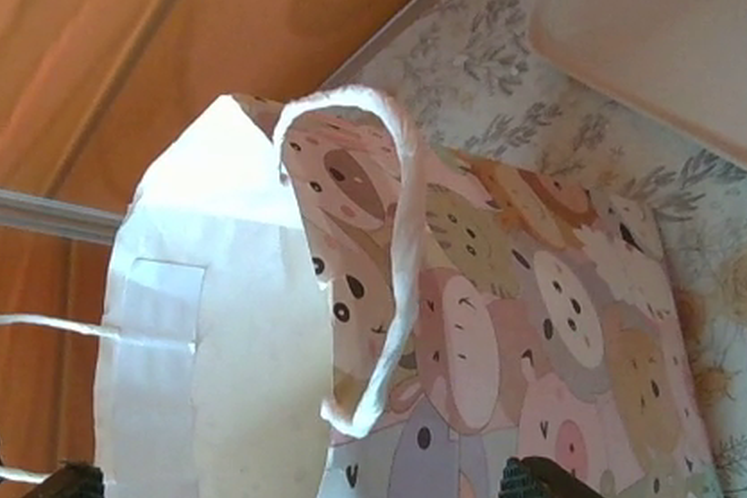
(1) Along the gripper's axis, how far is the paper bag at (360, 316) ahead of the jaws?
Solution: roughly 9 cm
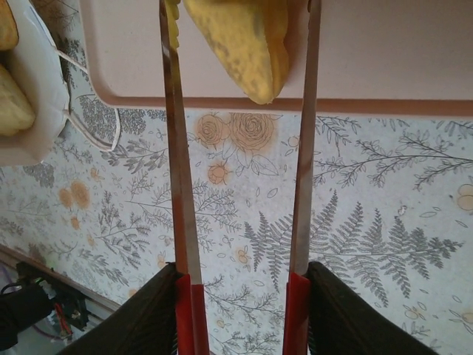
(2) Along the gripper's axis, how far is the beige tray at (396, 57) ahead of the jaws?
Solution: roughly 11 cm
